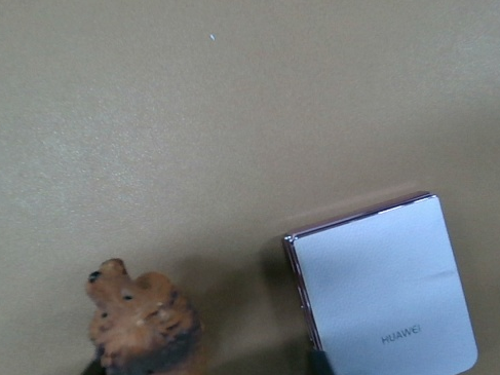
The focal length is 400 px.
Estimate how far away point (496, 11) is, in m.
0.20
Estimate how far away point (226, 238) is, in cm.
18.4
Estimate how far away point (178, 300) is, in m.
0.13
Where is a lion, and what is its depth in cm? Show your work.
Position in the image: (145, 346)
Endpoints: (101, 363), (204, 354)
Size in pixels = √((204 - 101)² + (363 - 354)²) = 103 px
Real size ≈ 3.3 cm
Depth = focal length × real size / size in pixels = 400 × 3.3 / 103 = 12.8 cm
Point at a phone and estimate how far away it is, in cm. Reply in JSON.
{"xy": [381, 298], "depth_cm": 18.3}
